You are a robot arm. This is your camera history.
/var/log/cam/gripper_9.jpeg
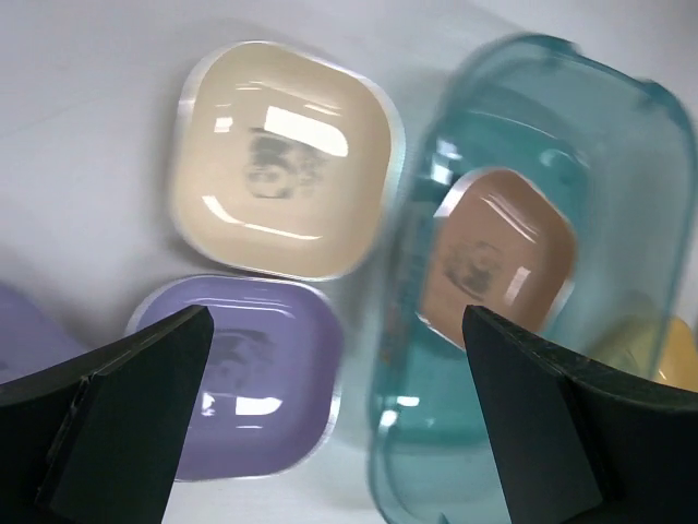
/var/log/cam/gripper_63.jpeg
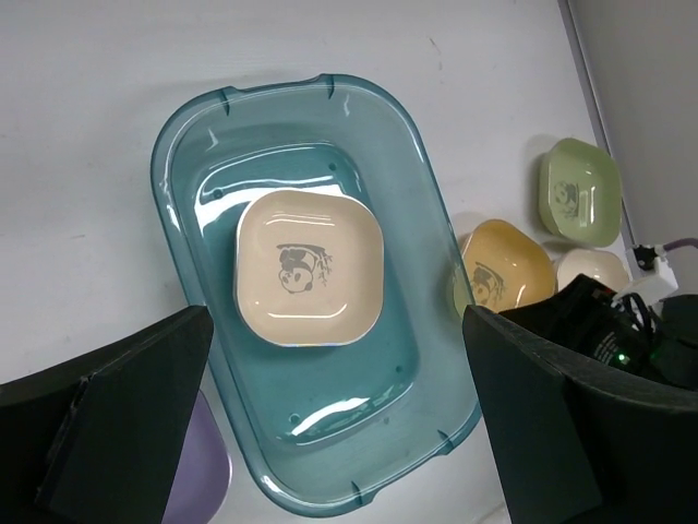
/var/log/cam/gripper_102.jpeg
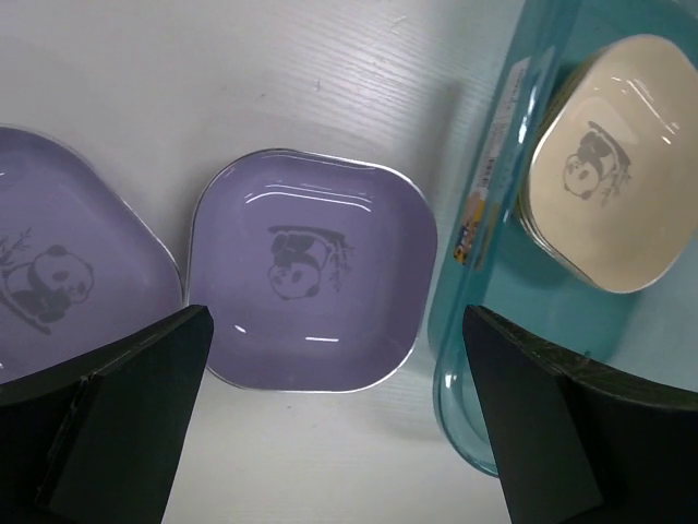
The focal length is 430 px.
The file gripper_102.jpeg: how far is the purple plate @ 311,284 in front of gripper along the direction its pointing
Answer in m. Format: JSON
{"result_m": 0.090}
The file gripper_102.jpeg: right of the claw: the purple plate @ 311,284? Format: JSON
{"result": false}
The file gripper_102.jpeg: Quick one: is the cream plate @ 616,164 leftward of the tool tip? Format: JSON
{"result": false}
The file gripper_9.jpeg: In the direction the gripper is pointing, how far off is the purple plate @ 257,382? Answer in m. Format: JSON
{"result_m": 0.056}
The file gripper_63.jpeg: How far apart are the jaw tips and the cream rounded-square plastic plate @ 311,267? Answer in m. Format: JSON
{"result_m": 0.275}
